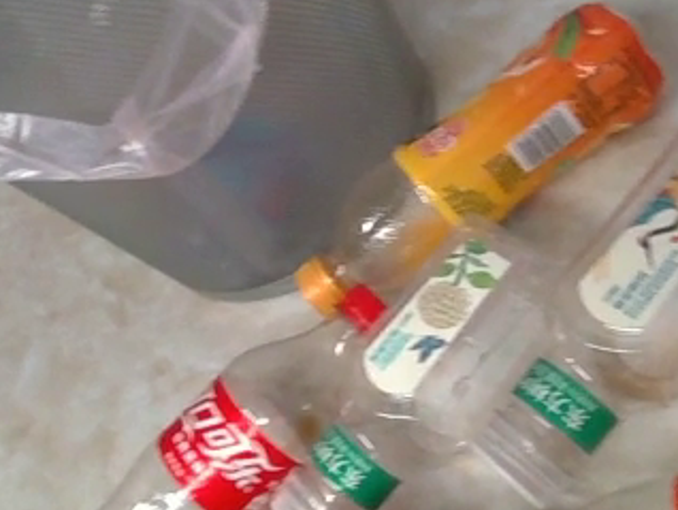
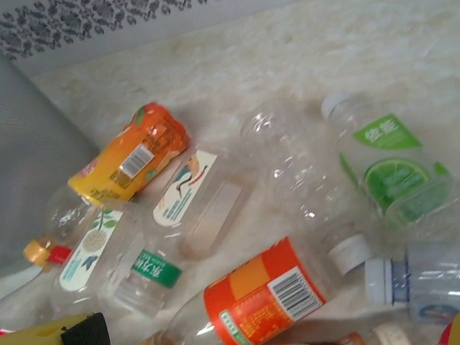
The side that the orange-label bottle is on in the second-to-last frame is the right.
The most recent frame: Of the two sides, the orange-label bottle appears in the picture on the left.
